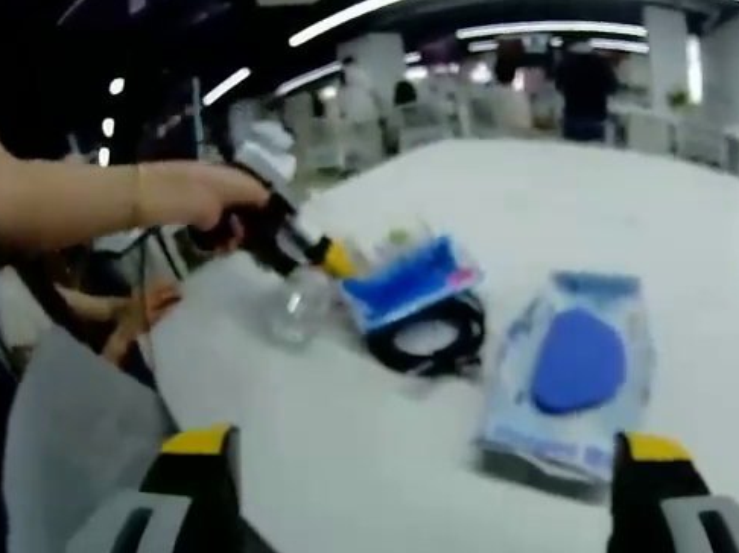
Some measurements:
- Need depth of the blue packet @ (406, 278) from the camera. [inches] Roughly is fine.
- 13 in
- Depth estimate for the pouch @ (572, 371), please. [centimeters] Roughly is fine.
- 20 cm
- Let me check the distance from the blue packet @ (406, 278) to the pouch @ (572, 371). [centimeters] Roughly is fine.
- 19 cm
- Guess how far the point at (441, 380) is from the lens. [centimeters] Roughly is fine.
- 25 cm
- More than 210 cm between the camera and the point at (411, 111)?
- Yes
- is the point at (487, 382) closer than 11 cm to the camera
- No
